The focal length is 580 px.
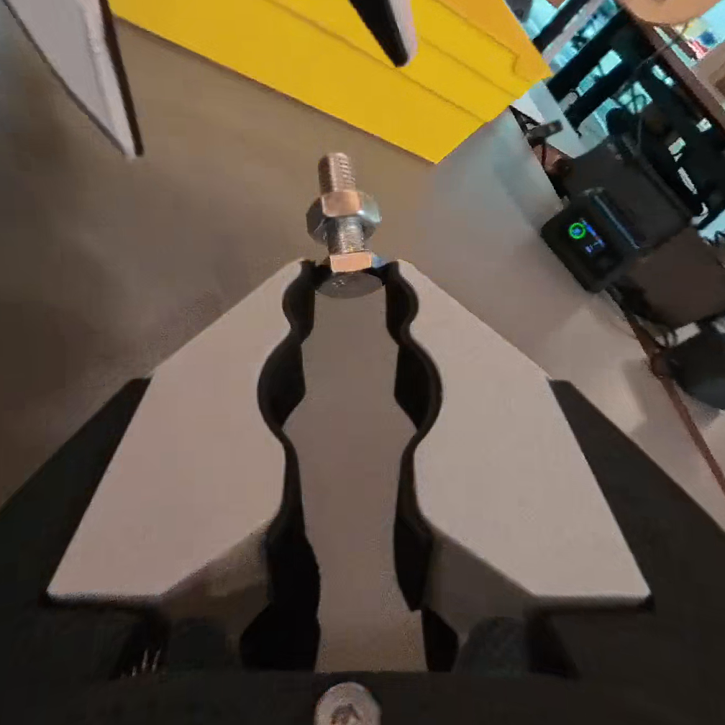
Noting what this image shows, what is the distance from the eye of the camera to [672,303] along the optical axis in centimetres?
58.6

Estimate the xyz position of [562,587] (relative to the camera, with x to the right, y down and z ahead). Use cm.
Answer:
(2.2, 2.5, 6.7)

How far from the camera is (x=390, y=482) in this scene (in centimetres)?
24.6

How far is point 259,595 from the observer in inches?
2.95

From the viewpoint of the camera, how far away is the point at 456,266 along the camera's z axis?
1.245 ft

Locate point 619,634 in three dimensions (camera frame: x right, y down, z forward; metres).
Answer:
(0.027, 0.028, 0.063)

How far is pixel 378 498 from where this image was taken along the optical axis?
23.7 centimetres

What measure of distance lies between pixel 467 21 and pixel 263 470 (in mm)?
333

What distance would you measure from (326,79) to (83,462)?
1.086 feet

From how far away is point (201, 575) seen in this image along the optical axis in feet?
0.22

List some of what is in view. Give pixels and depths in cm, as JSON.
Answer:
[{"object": "bolt", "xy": [341, 219], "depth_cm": 14.5}]

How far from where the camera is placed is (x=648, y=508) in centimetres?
7.6

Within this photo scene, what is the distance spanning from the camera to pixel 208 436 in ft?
0.28

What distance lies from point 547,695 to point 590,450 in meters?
0.04
